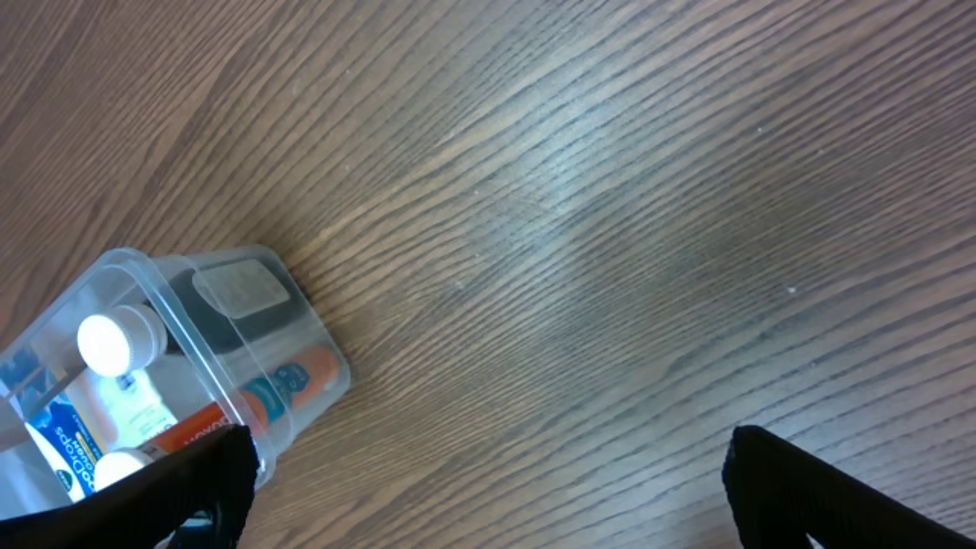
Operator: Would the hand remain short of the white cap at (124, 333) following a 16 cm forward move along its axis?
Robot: Nope.
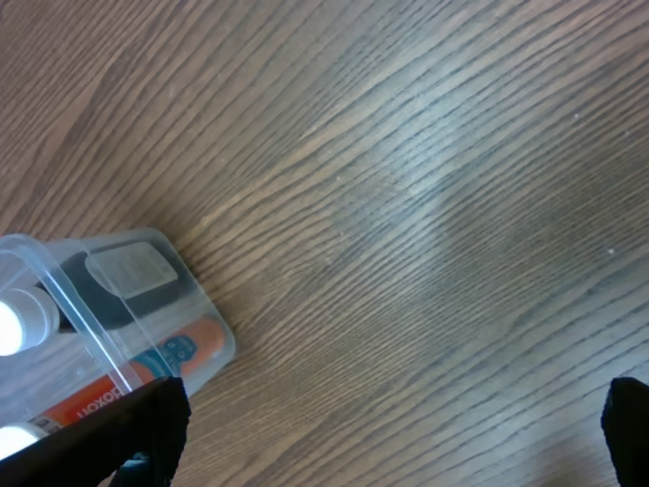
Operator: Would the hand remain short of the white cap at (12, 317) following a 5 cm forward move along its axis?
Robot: Yep.
